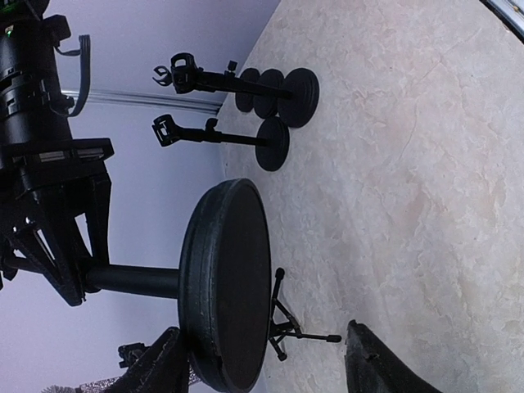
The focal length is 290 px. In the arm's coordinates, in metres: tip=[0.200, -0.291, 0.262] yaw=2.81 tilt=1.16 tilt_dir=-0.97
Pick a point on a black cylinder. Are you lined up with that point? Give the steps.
Black cylinder: at (148, 282)
Spot straight below the gripper: (496, 259)
Error right in the picture ≈ -0.058 m
Error up in the picture ≈ 0.015 m, ignoring height (the point only appears below the landing spot because of the viewpoint)
Picture right, in the arm's axes = (cos(yaw), sin(yaw)) = (cos(2.81), sin(2.81)) = (-0.946, 0.326)
Picture up, in the arm's axes = (-sin(yaw), cos(yaw)) = (-0.326, -0.946)
Move = error right · picture right + error up · picture up = -0.058 · (-0.946, 0.326) + 0.015 · (-0.326, -0.946) = (0.050, -0.033) m
New position = tip + move = (0.200, -0.291) + (0.050, -0.033) = (0.250, -0.324) m
Distance to move = √(0.050² + (-0.033)²) = 0.060 m
Lined up (within 0.02 m)? 0.060 ≥ 0.02, so no
